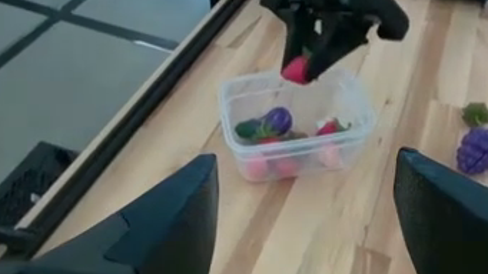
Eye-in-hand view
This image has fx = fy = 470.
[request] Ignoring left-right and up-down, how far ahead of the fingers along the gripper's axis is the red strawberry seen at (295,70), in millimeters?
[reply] 397mm along the approach axis.
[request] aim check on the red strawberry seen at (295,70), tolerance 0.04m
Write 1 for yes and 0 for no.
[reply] 0
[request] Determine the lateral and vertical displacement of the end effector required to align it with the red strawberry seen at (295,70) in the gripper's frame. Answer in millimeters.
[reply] It's 27mm right and 99mm down in the gripper's frame.
